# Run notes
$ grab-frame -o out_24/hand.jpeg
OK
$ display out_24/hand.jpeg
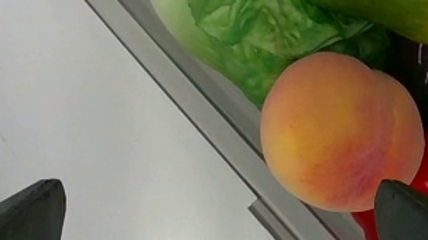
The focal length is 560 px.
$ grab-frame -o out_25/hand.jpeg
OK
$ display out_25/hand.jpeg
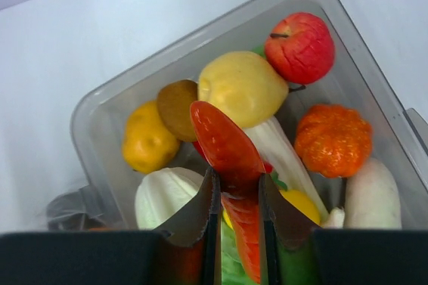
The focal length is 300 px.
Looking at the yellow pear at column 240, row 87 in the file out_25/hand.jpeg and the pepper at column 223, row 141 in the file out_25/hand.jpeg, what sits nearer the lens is the pepper.
